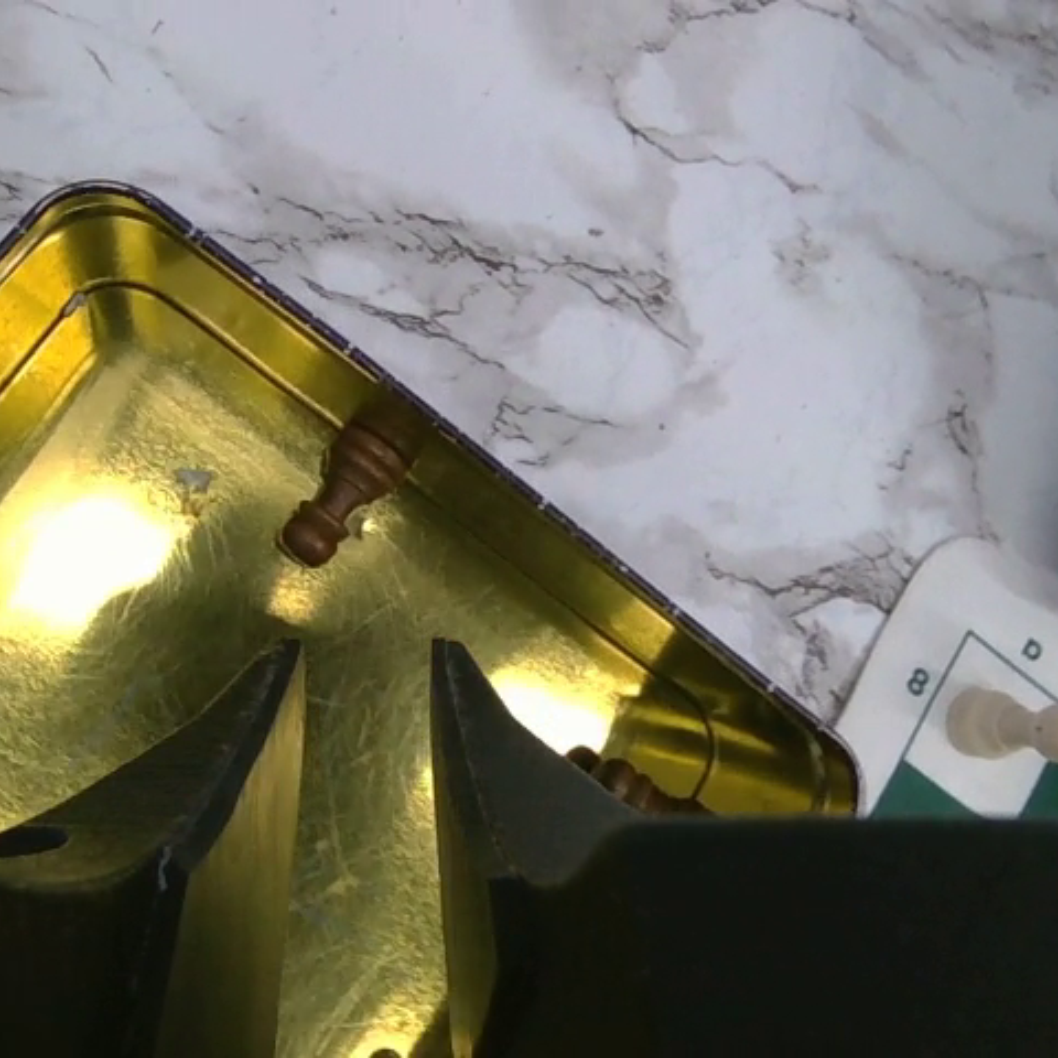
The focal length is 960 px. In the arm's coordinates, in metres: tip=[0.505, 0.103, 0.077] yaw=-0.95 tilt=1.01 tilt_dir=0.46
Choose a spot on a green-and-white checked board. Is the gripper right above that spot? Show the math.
Green-and-white checked board: pixel (1003, 629)
Spot straight below the gripper: (317, 658)
Error right in the picture ≈ 0.173 m
Error up in the picture ≈ 0.006 m
Picture right, in the arm's axes = (cos(yaw), sin(yaw)) = (cos(-0.95), sin(-0.95)) = (0.582, -0.813)
Picture up, in the arm's axes = (-sin(yaw), cos(yaw)) = (0.813, 0.582)
Move = error right × picture right + error up × picture up = 0.173 × (0.582, -0.813) + 0.006 × (0.813, 0.582) = (0.106, -0.137) m
Target = tip + move = (0.505, 0.103) + (0.106, -0.137) = (0.611, -0.034) m
Distance to move = √(0.106² + (-0.137)²) = 0.173 m
Lined up (within 0.02 m)? 0.173 ≥ 0.02, so no
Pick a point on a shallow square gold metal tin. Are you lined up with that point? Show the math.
Shallow square gold metal tin: pixel (3, 585)
Spot straight below the gripper: (317, 658)
Error right in the picture ≈ -0.062 m
Error up in the picture ≈ 0.015 m
Picture right, in the arm's axes = (cos(yaw), sin(yaw)) = (cos(-0.95), sin(-0.95)) = (0.582, -0.813)
Picture up, in the arm's axes = (-sin(yaw), cos(yaw)) = (0.813, 0.582)
Move = error right × picture right + error up × picture up = -0.062 × (0.582, -0.813) + 0.015 × (0.813, 0.582) = (-0.024, 0.059) m
Target = tip + move = (0.505, 0.103) + (-0.024, 0.059) = (0.481, 0.162) m
Distance to move = √((-0.024)² + 0.059²) = 0.064 m
Lined up (within 0.02 m)? 0.064 ≥ 0.02, so no
